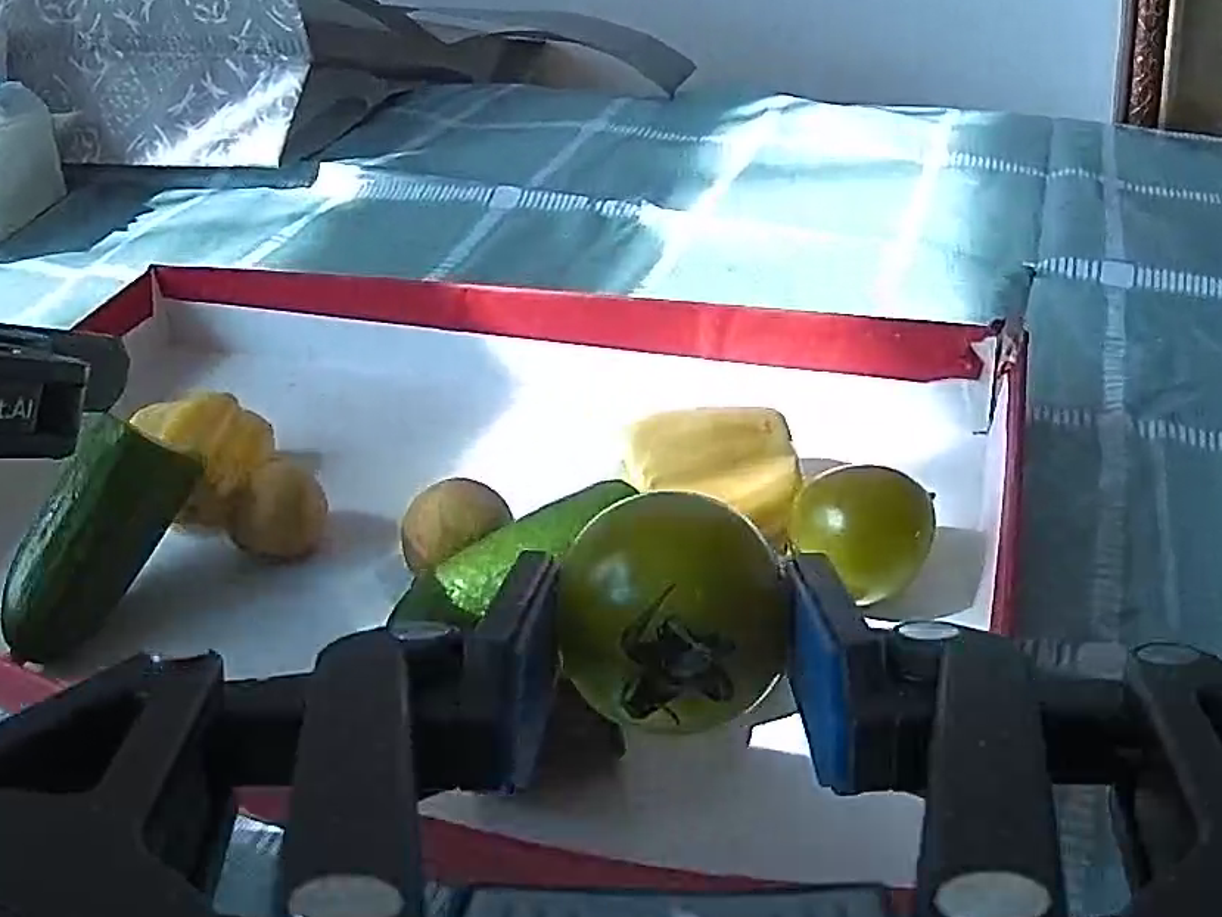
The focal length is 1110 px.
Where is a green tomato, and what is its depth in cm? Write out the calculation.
Position in the image: (866, 521)
Endpoints: (812, 478), (919, 570)
Size in the image = sqrt((919 - 812)^2 + (570 - 478)^2) = 141 px
Real size: about 3.4 cm
Depth = focal length * real size / size in the image = 1110 * 3.4 / 141 = 26.8 cm
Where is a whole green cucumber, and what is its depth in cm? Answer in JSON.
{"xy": [111, 501], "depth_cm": 25.0}
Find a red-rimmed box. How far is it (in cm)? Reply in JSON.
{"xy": [398, 381], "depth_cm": 35.9}
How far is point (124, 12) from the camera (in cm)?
54.0
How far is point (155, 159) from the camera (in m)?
0.54
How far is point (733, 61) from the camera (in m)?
0.76
